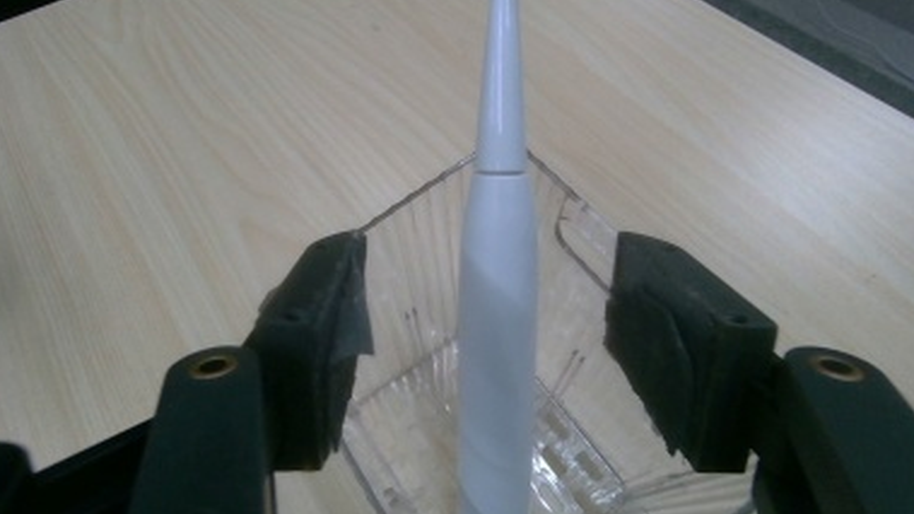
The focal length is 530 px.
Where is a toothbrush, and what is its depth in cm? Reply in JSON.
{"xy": [500, 225], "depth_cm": 14.2}
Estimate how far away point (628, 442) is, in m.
0.221
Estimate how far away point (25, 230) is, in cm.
28.7
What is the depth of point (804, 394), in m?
0.062
